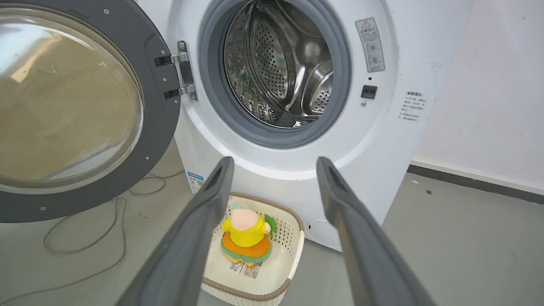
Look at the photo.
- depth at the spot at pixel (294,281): 55 cm
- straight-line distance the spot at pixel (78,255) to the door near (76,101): 55 cm
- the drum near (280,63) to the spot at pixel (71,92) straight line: 63 cm
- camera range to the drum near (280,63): 78 cm
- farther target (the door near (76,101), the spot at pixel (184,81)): the spot at pixel (184,81)
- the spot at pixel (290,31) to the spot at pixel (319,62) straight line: 14 cm
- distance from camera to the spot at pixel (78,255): 60 cm
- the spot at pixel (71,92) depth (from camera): 32 cm
